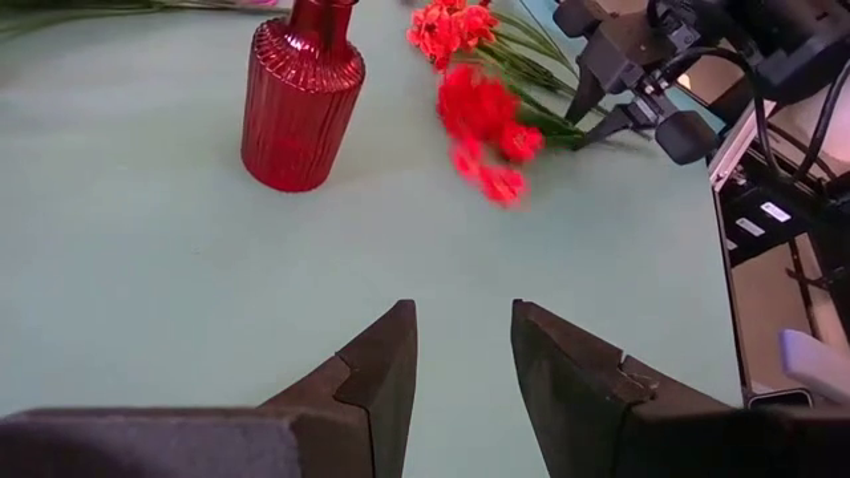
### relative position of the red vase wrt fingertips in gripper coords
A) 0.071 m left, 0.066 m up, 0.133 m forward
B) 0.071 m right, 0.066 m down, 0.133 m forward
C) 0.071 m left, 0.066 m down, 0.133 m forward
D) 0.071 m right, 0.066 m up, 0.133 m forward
A

